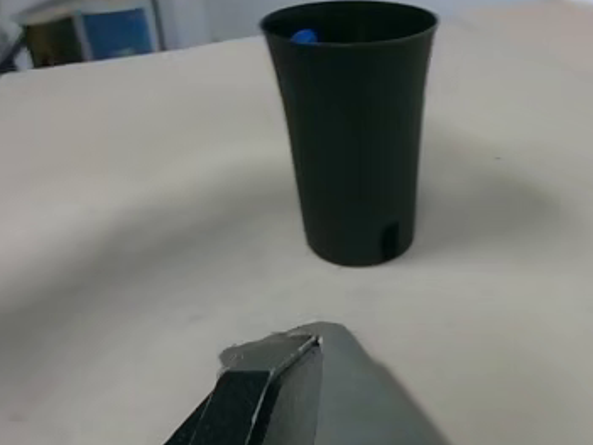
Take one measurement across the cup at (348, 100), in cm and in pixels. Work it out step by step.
True size ≈ 13.3 cm
Edge pixels: (348, 0), (348, 266)
Size in pixels = 266 - 0 = 266 px
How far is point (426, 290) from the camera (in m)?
0.32
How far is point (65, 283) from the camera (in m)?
0.33
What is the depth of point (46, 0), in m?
0.27
